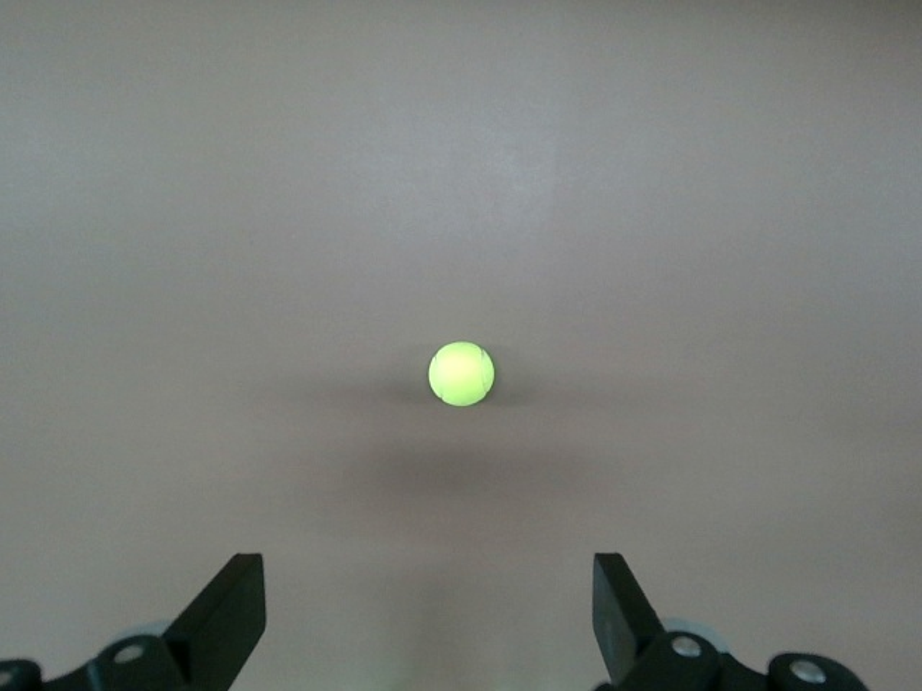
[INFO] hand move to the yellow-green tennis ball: Right 0.3 in, up 0.3 in and forward 15.1 in
